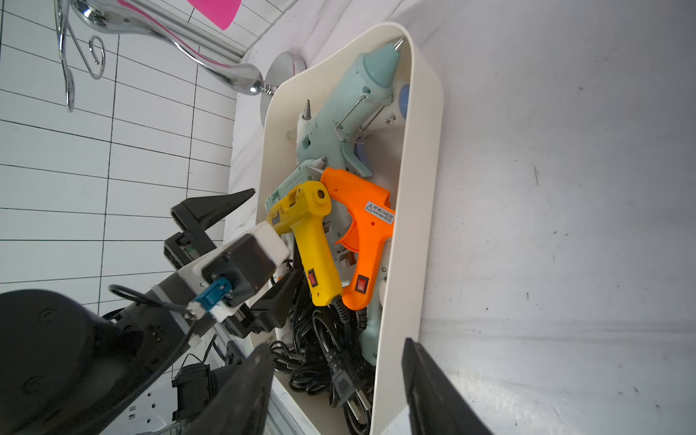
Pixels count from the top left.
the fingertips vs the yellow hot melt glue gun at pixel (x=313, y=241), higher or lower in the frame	lower
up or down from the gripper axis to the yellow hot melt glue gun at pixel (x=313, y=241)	down
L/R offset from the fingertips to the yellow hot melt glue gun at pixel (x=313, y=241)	left: 2.4 centimeters
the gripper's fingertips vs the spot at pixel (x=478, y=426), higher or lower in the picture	higher
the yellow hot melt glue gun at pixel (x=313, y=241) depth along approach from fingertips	11.6 centimeters
